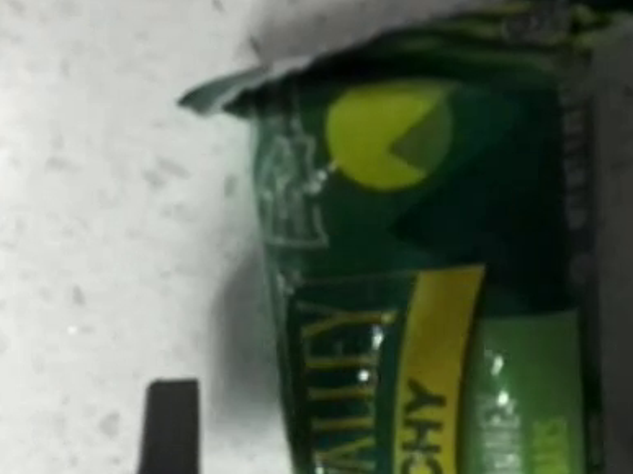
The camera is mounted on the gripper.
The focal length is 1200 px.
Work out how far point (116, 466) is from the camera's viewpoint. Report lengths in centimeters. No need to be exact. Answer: About 18 cm
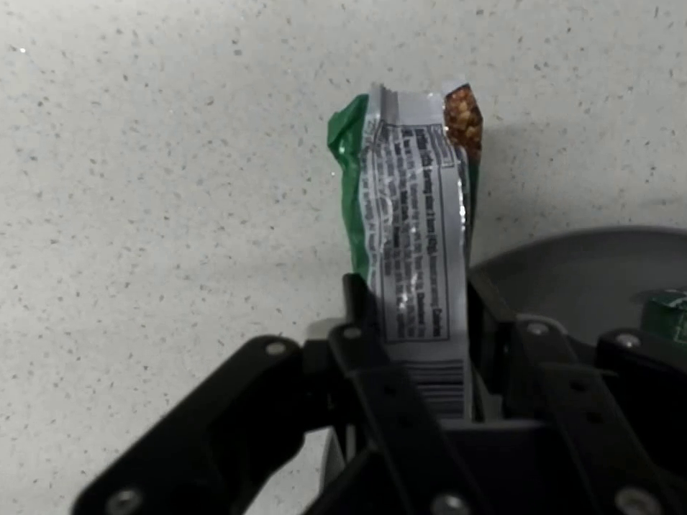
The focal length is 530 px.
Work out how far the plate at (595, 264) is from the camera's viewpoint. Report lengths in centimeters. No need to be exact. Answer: About 25 cm
